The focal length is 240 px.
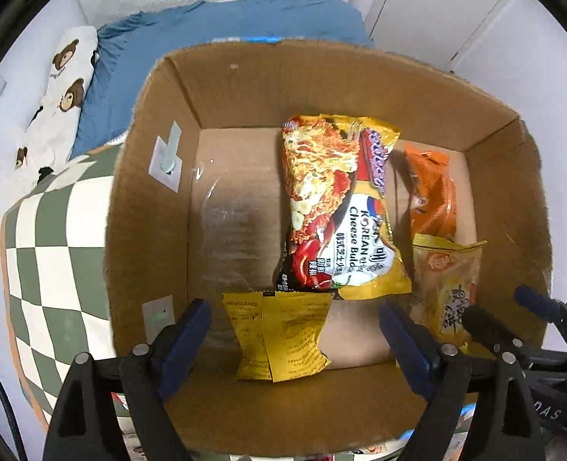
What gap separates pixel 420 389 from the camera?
58 millimetres

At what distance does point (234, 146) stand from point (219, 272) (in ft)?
0.367

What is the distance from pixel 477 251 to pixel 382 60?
181 mm

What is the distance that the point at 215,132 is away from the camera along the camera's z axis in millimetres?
202

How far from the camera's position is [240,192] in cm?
19.7

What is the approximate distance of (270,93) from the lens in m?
0.160

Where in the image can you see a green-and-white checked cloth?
[35,251]

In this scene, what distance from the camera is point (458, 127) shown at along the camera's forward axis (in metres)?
0.171

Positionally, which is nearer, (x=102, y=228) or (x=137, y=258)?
(x=137, y=258)

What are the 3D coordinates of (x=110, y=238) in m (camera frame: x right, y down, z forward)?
(-0.090, 0.004, 0.098)

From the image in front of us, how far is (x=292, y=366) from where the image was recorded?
0.519 ft

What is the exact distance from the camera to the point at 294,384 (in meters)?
0.158

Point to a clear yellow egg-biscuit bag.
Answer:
(445, 285)

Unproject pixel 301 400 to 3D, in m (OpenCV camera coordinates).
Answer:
(0.012, 0.121, 0.135)

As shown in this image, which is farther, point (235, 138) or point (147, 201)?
point (235, 138)

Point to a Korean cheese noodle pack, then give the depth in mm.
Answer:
(334, 208), 166 mm

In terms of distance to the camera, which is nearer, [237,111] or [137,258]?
[137,258]

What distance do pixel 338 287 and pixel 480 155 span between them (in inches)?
8.88

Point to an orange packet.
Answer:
(432, 193)

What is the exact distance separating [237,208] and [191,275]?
71 mm

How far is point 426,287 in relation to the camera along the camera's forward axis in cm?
16.5

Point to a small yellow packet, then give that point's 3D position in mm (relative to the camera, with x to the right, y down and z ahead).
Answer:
[281,339], at (-2, 78, 156)

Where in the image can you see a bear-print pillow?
(58, 89)
